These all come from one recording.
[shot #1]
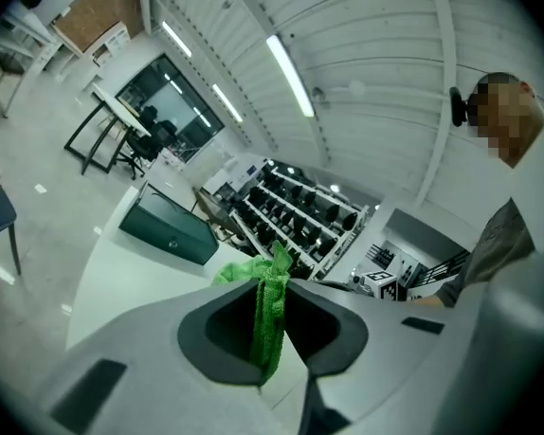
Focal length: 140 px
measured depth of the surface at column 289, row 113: 2.58 metres.
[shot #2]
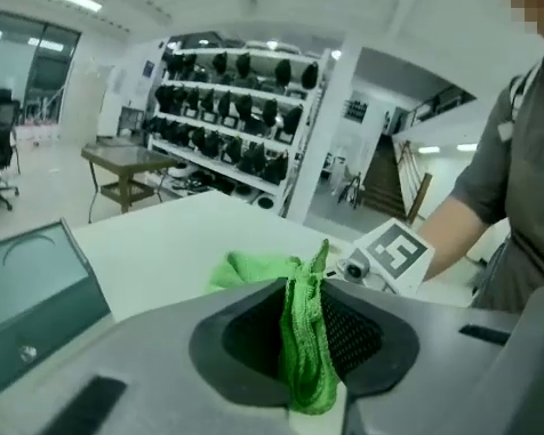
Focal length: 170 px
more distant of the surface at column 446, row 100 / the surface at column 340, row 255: The surface at column 446, row 100.
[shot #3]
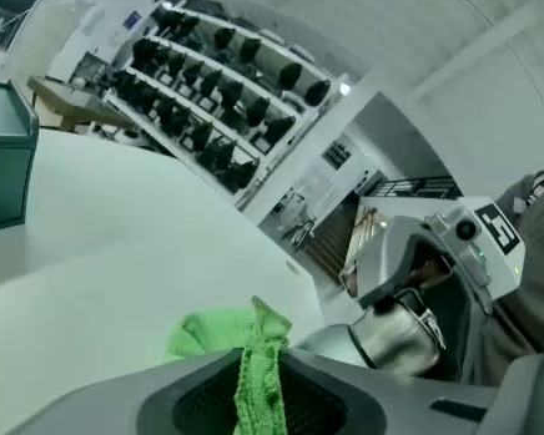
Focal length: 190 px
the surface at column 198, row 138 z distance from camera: 1.47 metres.
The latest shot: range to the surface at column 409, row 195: 4.54 metres.
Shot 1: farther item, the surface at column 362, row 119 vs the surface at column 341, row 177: The surface at column 341, row 177.
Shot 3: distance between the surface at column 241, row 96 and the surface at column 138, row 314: 1.97 metres.
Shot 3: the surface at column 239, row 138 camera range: 1.52 metres.
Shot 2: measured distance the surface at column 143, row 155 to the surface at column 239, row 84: 1.17 metres.
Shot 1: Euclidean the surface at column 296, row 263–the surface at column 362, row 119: 2.20 metres.
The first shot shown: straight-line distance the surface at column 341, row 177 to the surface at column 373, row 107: 1.54 metres.
